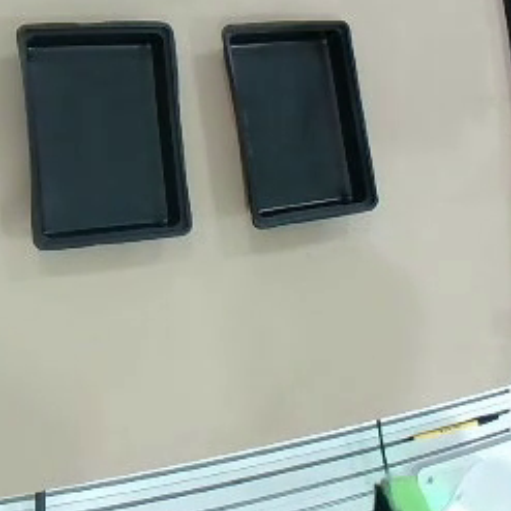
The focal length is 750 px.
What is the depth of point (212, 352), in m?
0.693
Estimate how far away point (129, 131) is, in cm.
65.7
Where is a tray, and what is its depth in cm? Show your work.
Position in the image: (102, 83)
Endpoints: (96, 26), (112, 243)
Span in the image = sqrt((112 - 96)^2 + (243 - 26)^2) = 218 px
Actual span ≈ 19.0 cm
Distance = focal length * actual span / span in the image = 750 * 19.0 / 218 = 65.4 cm
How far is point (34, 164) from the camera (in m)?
0.603
